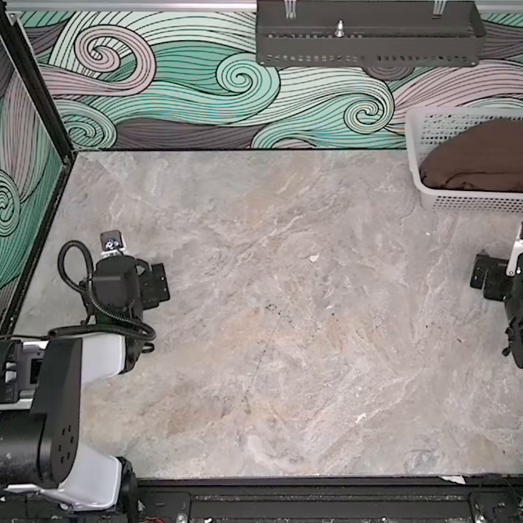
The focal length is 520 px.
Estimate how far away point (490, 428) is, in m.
0.842
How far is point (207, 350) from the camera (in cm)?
92.5
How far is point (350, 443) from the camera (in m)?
0.827
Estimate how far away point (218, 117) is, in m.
1.234
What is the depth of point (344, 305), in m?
0.987
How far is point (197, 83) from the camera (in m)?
1.155
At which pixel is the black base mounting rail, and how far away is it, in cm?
(497, 509), 75.5 cm
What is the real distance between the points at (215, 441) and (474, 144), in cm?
85.2
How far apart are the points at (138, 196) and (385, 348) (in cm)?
62.1
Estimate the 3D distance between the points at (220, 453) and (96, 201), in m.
0.608
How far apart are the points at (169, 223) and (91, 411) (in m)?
0.397
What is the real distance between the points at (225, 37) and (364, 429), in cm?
78.0
